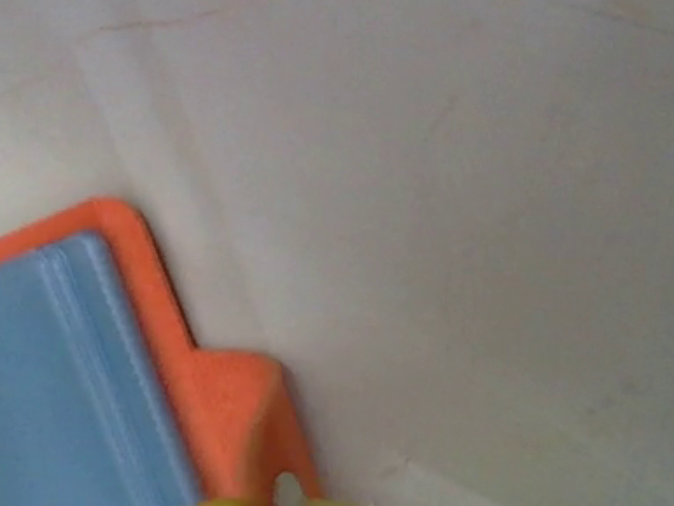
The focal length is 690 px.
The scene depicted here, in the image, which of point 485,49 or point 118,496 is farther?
point 118,496

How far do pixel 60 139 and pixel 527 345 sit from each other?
0.280 feet

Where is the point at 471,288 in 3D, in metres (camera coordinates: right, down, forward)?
(0.018, 0.005, 0.094)

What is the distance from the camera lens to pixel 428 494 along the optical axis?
0.10 m

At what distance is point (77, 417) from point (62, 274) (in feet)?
0.09

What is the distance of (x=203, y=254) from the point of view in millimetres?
112

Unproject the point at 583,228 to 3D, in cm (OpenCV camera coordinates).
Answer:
(3.0, -0.3, 8.7)

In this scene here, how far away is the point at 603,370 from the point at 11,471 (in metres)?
0.11

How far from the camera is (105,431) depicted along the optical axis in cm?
11.8

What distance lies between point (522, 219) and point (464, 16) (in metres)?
0.03

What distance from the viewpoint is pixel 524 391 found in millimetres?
95

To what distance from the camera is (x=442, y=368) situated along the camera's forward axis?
0.325 feet

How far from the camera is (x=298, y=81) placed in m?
0.10

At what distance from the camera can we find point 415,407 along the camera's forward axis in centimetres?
10.2

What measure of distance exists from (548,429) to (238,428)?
0.05m

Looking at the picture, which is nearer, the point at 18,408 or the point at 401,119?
the point at 401,119

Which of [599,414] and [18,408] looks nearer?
[599,414]

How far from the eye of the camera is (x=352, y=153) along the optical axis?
97 millimetres

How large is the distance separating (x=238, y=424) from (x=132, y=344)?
2.3 centimetres

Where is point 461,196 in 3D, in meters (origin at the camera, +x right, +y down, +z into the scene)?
(0.016, -0.007, 0.092)

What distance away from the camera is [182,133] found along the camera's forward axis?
108 millimetres
